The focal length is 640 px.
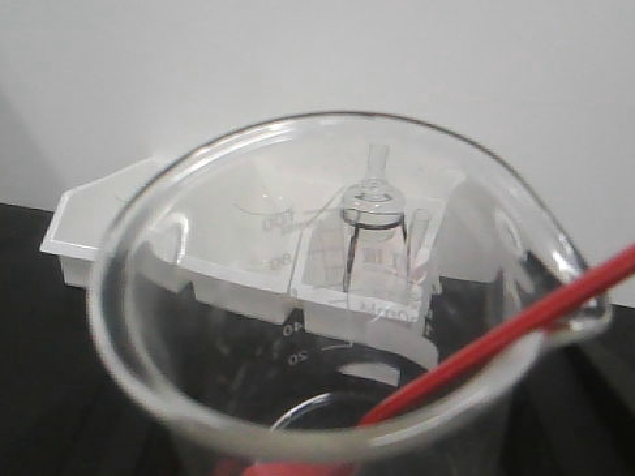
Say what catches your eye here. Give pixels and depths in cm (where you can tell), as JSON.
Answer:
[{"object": "beaker", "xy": [207, 406]}, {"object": "slim red stir stick", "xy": [553, 308], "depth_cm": 9.0}]

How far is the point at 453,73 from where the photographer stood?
29.53 inches

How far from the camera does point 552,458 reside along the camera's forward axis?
84 mm

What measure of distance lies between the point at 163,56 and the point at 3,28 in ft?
0.834

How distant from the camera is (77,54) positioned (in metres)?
0.905

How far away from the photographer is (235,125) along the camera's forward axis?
86.8cm

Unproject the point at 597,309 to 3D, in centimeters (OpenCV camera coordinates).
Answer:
(4.1, 1.1, 9.5)

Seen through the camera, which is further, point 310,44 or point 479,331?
point 310,44

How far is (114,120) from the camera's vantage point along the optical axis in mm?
925

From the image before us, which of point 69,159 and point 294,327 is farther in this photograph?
point 69,159

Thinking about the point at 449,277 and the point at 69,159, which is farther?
the point at 69,159

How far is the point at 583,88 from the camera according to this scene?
70.9cm

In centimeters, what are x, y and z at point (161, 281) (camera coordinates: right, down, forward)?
(-2.7, 0.7, 11.5)

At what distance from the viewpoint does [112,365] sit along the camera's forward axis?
9.3cm

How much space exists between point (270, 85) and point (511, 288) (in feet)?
2.468

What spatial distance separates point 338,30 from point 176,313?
2.339ft

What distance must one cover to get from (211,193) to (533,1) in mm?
669

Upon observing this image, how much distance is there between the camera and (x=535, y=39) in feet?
2.321
